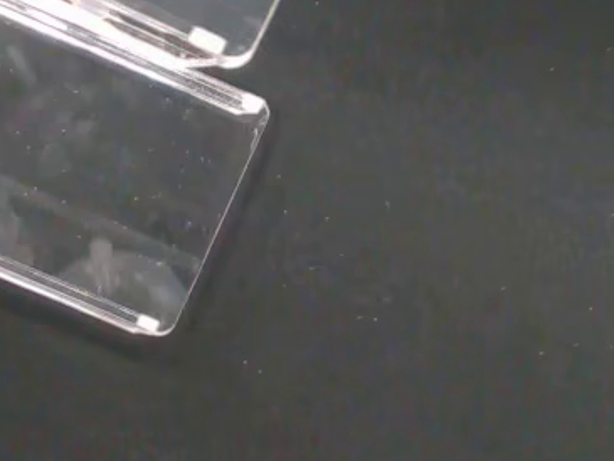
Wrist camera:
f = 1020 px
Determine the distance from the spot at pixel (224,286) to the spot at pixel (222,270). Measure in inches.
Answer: 0.2 in
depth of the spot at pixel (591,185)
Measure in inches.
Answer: 15.4 in
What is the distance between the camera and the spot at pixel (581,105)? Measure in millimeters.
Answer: 402 mm
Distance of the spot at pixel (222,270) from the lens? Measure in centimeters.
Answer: 35.3 cm
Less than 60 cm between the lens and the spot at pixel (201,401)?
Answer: Yes
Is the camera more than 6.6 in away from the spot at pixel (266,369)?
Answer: Yes
